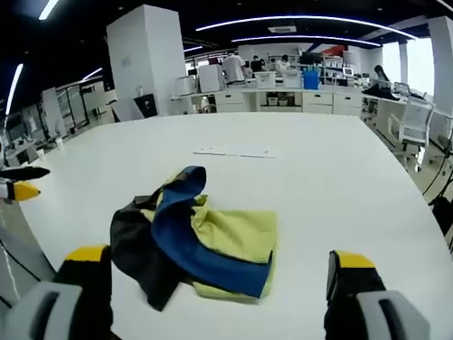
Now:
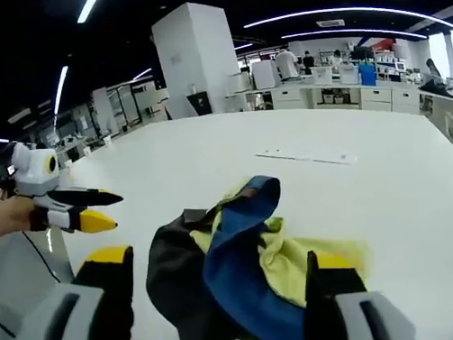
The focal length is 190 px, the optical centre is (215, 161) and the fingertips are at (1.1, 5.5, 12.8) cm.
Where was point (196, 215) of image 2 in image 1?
[145, 198]
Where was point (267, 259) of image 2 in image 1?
[196, 223]
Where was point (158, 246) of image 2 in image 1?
[117, 225]
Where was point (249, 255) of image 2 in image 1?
[183, 220]
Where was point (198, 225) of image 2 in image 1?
[146, 204]
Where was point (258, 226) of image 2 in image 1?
[188, 201]
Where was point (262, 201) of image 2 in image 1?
[192, 183]
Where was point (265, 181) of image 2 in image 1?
[194, 169]
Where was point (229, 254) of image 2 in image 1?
[168, 219]
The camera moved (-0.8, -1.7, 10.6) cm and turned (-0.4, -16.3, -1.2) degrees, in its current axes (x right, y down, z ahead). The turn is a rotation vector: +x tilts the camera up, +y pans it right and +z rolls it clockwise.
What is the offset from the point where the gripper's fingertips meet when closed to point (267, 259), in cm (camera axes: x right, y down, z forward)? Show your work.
Match in image 1: (196, 223)
Lens distortion: too large to triangulate
Estimated depth ≈ 21.8 cm
Right of the camera ≈ 6.7 cm
Down from the camera ≈ 12.7 cm
Offset = (right, down, depth) - fingertips = (6.7, 12.7, 21.8) - (1.1, 5.5, 12.8) = (5.6, 7.2, 9.0) cm
Between the fingers? no
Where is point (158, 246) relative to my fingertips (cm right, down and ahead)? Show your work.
Match in image 1: (117, 225)
Lens distortion: large, but it mostly cancels out here
Without the rotation = (117, 225) rotated by (0.4, 16.3, 1.2) degrees = (177, 216)
Shift in y = 216 - 246 = -30 px
Pixels from centre = 216 - 161 = 55 px
Depth = (focal length · move down - pixels from centre · move ahead) / shift = (190 · (-1.7) - 55 · 10.6) / (-30) = (-323 - 583) / (-30) = -906 / (-30) = 30.2 cm
Right of the camera ≈ -10.0 cm
Down from the camera ≈ 15.0 cm
Offset = (right, down, depth) - fingertips = (-10.0, 15.0, 30.2) - (1.1, 5.5, 12.8) = (-11.1, 9.5, 17.4) cm
Between the fingers? no
